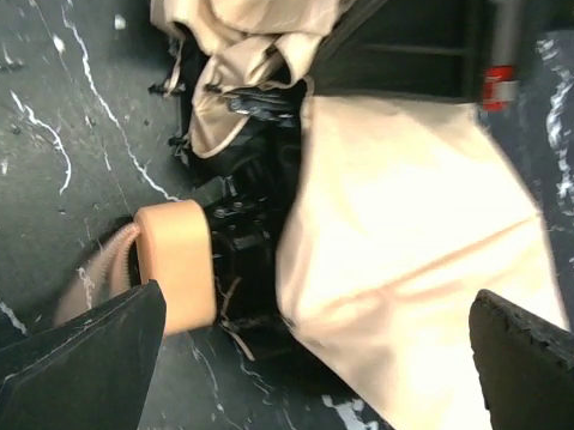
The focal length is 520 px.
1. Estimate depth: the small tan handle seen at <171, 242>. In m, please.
0.195 m
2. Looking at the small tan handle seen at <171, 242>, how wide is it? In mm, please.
27 mm
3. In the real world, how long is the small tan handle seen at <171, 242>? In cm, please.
5.1 cm
